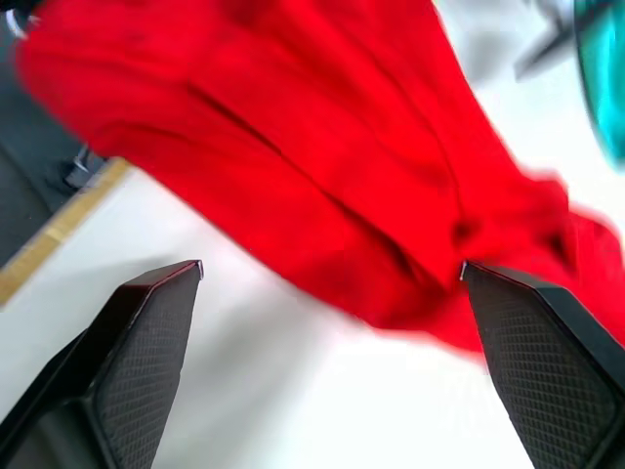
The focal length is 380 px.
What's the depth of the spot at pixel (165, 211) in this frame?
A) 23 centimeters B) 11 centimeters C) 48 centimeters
B
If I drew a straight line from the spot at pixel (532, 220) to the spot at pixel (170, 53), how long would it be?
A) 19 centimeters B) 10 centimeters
A
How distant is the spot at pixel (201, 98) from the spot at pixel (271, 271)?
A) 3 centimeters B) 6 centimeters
B
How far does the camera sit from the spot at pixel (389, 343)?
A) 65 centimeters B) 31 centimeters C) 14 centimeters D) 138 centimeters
C
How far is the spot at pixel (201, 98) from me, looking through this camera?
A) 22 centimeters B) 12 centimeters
B
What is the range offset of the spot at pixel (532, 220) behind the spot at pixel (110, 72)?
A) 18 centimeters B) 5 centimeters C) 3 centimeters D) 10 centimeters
D
